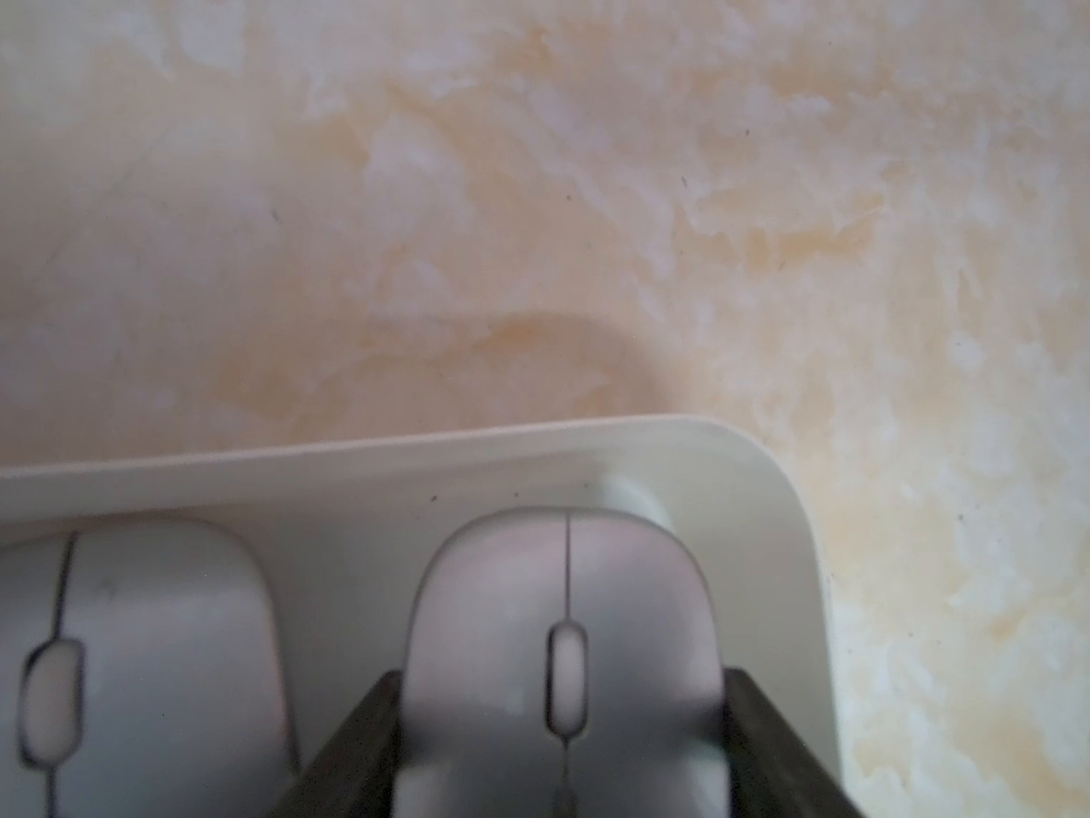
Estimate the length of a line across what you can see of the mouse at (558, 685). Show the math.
True span ≈ 5.3 cm
Edge pixels: (402, 685), (722, 685)
Span in pixels = 722 − 402 = 320 px
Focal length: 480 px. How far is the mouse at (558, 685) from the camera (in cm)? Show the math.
Distance = focal length × true span ÷ span in pixels = 480 × 5.3 ÷ 320 = 8.0 cm
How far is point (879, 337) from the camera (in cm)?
15.6
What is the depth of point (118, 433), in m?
0.10
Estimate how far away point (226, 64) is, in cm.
10.8
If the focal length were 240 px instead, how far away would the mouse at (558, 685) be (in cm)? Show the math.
Distance = focal length × true span ÷ span in pixels = 240 × 5.3 ÷ 320 = 4.0 cm
